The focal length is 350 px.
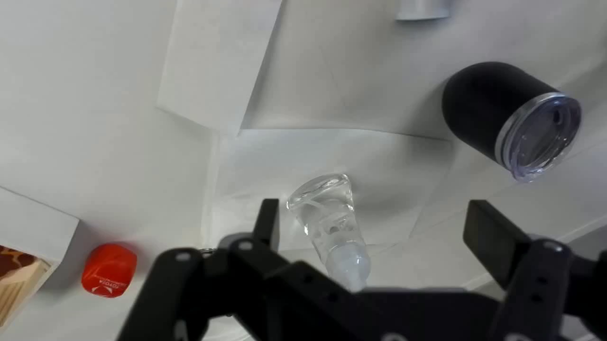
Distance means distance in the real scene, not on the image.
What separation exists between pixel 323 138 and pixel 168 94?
165 mm

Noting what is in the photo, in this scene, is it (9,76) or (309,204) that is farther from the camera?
(309,204)

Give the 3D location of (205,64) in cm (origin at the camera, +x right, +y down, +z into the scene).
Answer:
(-9.3, -9.9, 32.1)

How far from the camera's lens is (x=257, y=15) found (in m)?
0.309

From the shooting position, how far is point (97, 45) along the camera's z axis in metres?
0.293

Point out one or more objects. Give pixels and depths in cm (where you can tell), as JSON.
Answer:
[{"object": "black tumbler", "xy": [492, 103], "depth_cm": 33.0}, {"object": "clear pump bottle", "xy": [332, 223]}]

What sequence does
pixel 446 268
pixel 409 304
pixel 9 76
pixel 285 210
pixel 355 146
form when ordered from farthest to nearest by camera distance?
pixel 446 268, pixel 285 210, pixel 355 146, pixel 9 76, pixel 409 304

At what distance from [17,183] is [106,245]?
0.110 meters

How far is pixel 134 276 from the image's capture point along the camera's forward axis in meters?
0.446

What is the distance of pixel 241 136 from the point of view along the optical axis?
0.368m

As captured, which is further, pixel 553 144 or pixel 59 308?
pixel 59 308

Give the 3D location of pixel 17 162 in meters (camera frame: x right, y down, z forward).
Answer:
(-0.275, -0.009, 0.332)

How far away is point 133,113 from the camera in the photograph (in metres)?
0.331

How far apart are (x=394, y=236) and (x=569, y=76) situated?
0.299 metres

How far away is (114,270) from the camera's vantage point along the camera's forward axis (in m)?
0.386

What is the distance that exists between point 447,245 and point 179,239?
405 millimetres

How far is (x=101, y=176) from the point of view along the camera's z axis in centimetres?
35.9

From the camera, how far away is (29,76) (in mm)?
294
